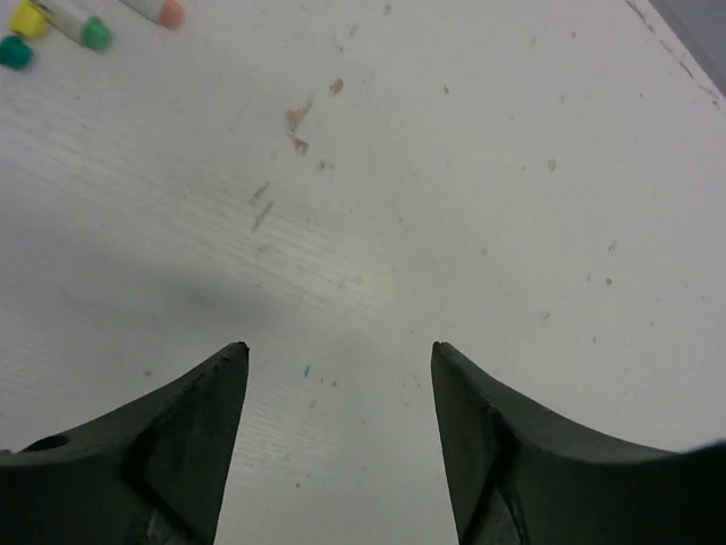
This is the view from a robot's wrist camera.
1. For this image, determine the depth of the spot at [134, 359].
Roughly 7.9 inches.
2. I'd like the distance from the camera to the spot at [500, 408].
Roughly 3.5 inches.
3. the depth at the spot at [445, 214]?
Roughly 10.6 inches.
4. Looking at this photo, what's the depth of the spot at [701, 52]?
Roughly 14.4 inches.
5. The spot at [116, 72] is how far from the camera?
Roughly 7.4 inches.
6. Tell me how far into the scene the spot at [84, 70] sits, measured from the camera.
Roughly 7.2 inches.
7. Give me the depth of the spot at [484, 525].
Roughly 3.5 inches.
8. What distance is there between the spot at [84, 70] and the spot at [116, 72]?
Roughly 0.5 inches.
